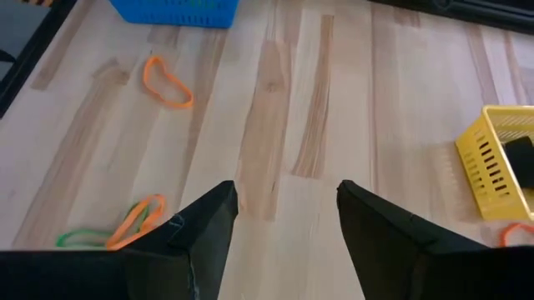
If you swept your gaze across the photo from one side edge to the other, which edge, right or left, should you start from to reach the bright yellow basket at column 505, row 122 as early as possible?
Right.
Is a left pan the correct fix for the teal basket at column 171, row 17 being off-centre?
Yes.
Looking at a transparency of this image from its reverse side, is the teal basket at column 171, row 17 to the right or left?
Right.
